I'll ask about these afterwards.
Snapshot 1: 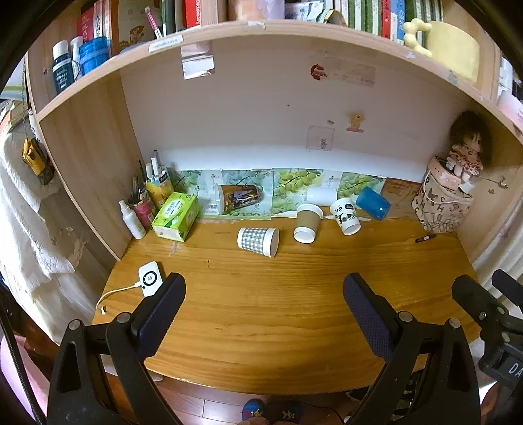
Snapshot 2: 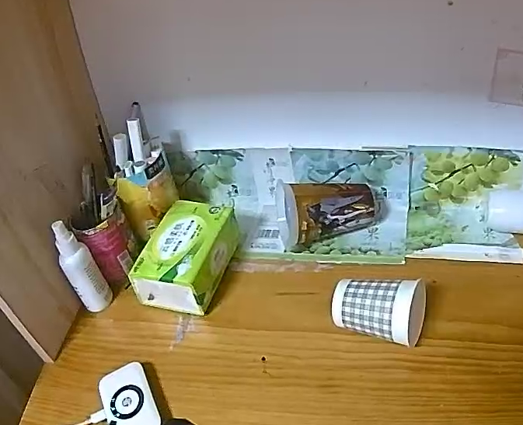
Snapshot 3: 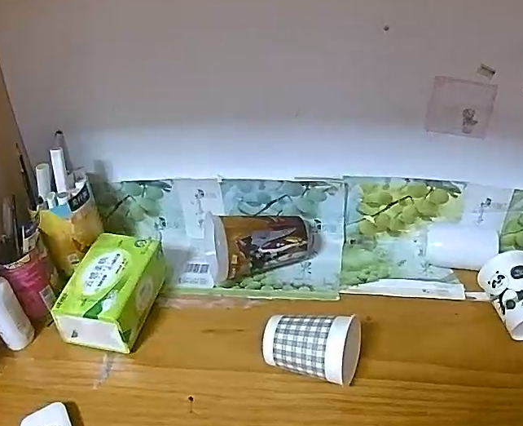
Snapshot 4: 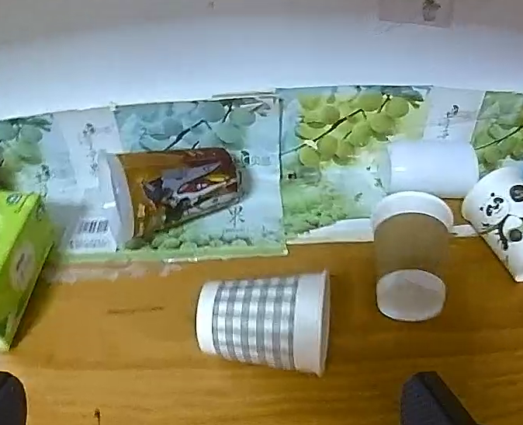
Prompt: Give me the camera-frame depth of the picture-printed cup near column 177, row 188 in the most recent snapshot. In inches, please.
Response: Approximately 15.7 inches.

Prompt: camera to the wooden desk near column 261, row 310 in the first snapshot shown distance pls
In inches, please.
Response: Around 15.2 inches.

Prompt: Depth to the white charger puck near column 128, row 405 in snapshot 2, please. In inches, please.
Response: Somewhere near 18.1 inches.

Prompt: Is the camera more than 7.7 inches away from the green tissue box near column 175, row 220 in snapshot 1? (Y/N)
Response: Y

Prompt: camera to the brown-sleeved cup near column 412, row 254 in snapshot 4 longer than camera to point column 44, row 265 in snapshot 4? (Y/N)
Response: N

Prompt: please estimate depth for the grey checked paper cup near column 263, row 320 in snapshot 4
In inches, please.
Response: The depth is 11.6 inches.

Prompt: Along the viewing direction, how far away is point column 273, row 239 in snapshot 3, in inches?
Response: The camera is 23.2 inches from point column 273, row 239 in snapshot 3.

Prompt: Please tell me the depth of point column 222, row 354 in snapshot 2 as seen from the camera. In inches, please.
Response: 20.0 inches or so.

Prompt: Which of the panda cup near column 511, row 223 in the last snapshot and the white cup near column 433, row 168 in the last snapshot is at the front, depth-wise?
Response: Looks like the panda cup.

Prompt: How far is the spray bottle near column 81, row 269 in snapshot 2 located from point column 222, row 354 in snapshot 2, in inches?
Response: Looks like 8.1 inches.

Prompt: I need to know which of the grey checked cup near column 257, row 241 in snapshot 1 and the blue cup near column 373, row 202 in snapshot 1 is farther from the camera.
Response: The blue cup, it's more distant.

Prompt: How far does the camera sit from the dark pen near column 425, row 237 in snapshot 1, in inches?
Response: Close to 18.8 inches.

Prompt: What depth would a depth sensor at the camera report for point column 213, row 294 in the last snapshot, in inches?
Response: Around 12.5 inches.

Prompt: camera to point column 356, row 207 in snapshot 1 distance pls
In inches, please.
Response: It's roughly 23.4 inches from the lens.

